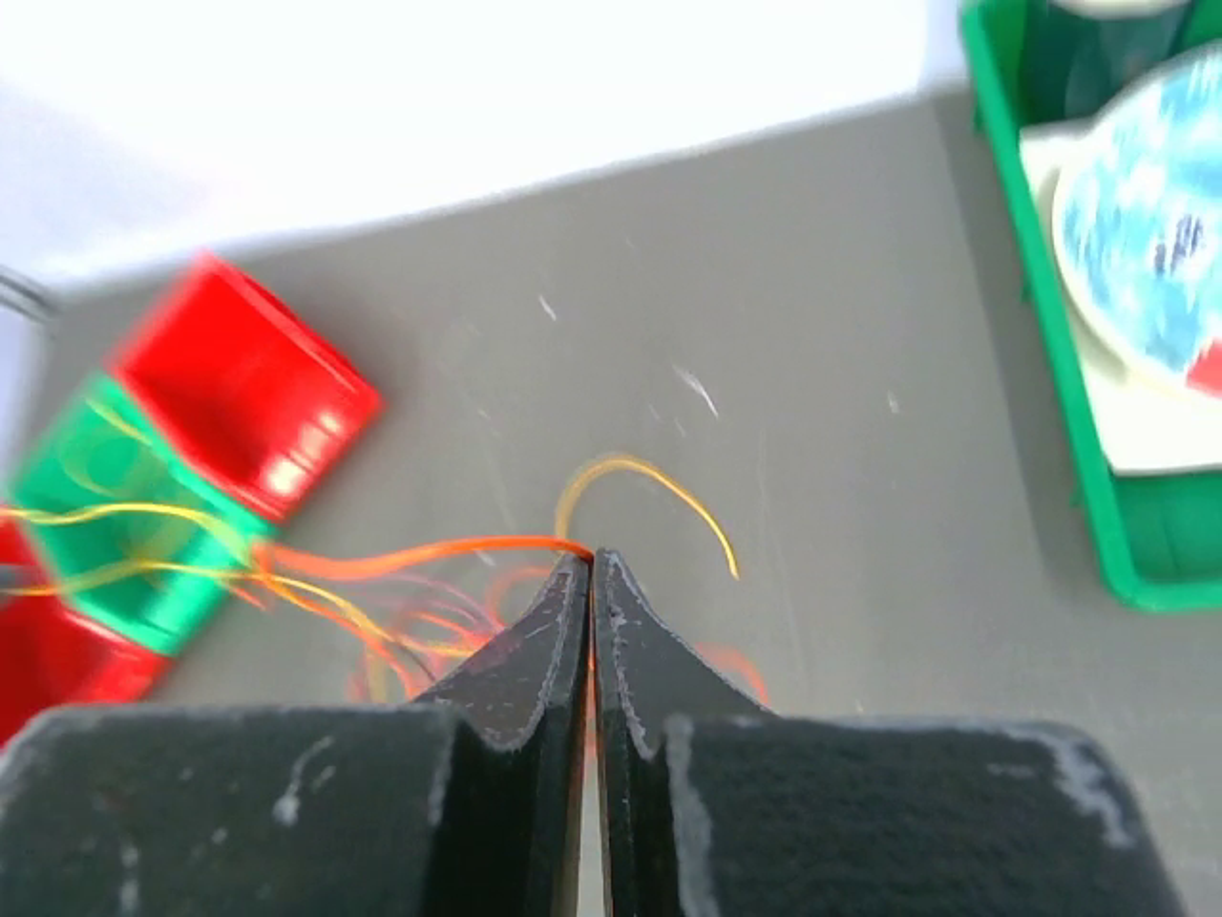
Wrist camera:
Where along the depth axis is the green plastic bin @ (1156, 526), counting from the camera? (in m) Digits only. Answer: 0.379
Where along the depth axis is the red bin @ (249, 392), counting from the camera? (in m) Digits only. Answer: 0.622
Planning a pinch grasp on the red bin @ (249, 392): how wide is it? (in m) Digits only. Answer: 0.124
